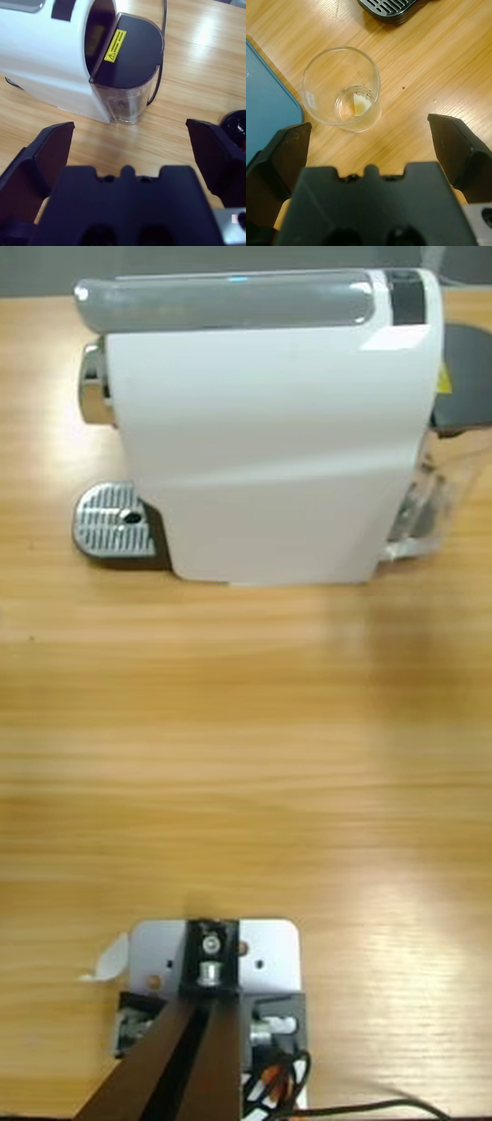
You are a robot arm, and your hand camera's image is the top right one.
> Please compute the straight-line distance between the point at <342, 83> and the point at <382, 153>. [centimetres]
Around 11.5cm, point to point.
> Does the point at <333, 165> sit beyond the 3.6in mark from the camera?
Yes.
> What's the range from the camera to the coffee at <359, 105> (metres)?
The depth is 0.215m.
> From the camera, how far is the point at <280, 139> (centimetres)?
It's about 8.3cm away.
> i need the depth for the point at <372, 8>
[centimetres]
I'd say 20.5cm.
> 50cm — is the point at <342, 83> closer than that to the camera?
Yes.
